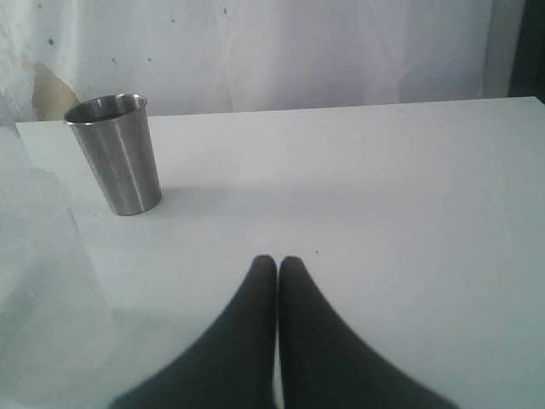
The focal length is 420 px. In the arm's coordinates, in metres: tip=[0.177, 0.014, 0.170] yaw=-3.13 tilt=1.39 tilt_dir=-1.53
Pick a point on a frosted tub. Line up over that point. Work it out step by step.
Frosted tub: pixel (42, 290)
Where the gripper would land: below the picture
Error right in the picture ≈ -0.150 m
Error up in the picture ≈ 0.102 m
Picture right, in the arm's axes = (cos(yaw), sin(yaw)) = (cos(-3.13), sin(-3.13)) = (-1.000, -0.012)
Picture up, in the arm's axes = (-sin(yaw), cos(yaw)) = (0.012, -1.000)
Move = error right × picture right + error up × picture up = -0.150 × (-1.000, -0.012) + 0.102 × (0.012, -1.000) = (0.151, -0.100) m
Goal = tip + move = (0.177, 0.014) + (0.151, -0.100) = (0.328, -0.086) m
Length of the move = √(0.151² + (-0.100)²) = 0.181 m
Lined up already (within 0.02 m)? 0.181 ≥ 0.02, so no
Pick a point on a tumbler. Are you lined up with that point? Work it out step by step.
Tumbler: pixel (117, 153)
Where the gripper would land: below the picture
Error right in the picture ≈ -0.155 m
Error up in the picture ≈ 0.269 m
Picture right, in the arm's axes = (cos(yaw), sin(yaw)) = (cos(-3.13), sin(-3.13)) = (-1.000, -0.012)
Picture up, in the arm's axes = (-sin(yaw), cos(yaw)) = (0.012, -1.000)
Move = error right × picture right + error up × picture up = -0.155 × (-1.000, -0.012) + 0.269 × (0.012, -1.000) = (0.158, -0.267) m
Goal = tip + move = (0.177, 0.014) + (0.158, -0.267) = (0.335, -0.253) m
Length of the move = √(0.158² + (-0.267)²) = 0.310 m
Lined up (within 0.02 m)? 0.310 ≥ 0.02, so no
